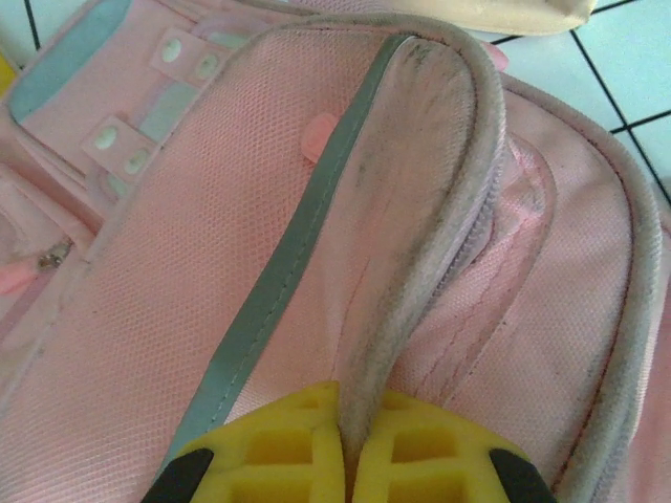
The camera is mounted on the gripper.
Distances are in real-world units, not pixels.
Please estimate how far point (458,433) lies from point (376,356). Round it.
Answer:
2 cm
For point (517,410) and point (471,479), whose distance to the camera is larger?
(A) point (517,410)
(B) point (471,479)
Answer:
A
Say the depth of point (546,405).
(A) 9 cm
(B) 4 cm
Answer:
A
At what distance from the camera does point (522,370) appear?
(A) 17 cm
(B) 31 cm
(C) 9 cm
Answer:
C
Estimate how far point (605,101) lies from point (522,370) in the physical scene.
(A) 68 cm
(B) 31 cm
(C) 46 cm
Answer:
B
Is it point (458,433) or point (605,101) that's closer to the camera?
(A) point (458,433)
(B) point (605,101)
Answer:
A
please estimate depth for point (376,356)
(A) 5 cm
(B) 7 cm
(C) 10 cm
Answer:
B
